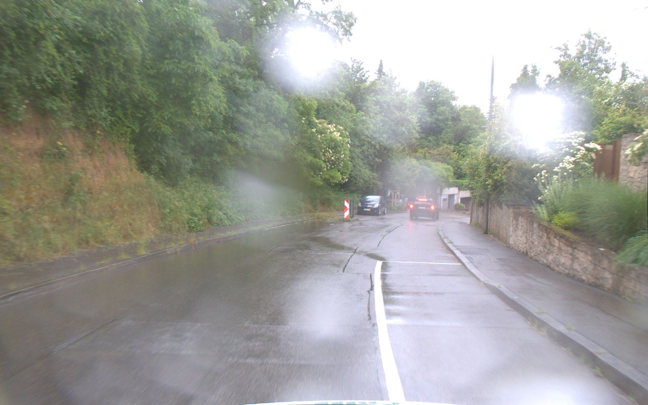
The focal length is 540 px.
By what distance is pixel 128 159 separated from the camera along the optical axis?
16.8 m

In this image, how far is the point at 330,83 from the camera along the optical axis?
41.2 metres

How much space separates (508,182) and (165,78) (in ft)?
36.2

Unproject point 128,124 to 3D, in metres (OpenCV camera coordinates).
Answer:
(-6.16, -2.19, 16.70)

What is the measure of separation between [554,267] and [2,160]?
37.0 feet

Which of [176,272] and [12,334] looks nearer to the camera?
[12,334]

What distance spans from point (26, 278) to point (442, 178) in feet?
219

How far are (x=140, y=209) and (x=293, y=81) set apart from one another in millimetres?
21404

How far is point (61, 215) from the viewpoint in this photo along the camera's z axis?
11.9m

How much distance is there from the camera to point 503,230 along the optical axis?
56.4ft

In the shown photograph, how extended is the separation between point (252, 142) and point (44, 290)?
2001 centimetres

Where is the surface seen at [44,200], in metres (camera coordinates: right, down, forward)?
(-6.21, 0.03, 11.85)

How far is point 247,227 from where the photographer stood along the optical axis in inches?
837

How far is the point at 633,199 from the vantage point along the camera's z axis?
905cm

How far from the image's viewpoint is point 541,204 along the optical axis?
1508 cm

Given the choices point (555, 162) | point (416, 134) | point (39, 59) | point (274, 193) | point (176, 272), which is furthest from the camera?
point (416, 134)

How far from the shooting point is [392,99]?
225ft

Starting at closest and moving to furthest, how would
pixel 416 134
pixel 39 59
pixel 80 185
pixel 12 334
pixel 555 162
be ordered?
pixel 12 334 < pixel 39 59 < pixel 80 185 < pixel 555 162 < pixel 416 134

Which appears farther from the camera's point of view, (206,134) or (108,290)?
(206,134)

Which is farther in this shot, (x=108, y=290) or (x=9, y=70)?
(x=108, y=290)

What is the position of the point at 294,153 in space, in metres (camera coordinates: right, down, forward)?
(-2.04, -2.52, 31.63)

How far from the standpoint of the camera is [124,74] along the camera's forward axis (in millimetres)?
15861

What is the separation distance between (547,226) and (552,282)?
2872 millimetres
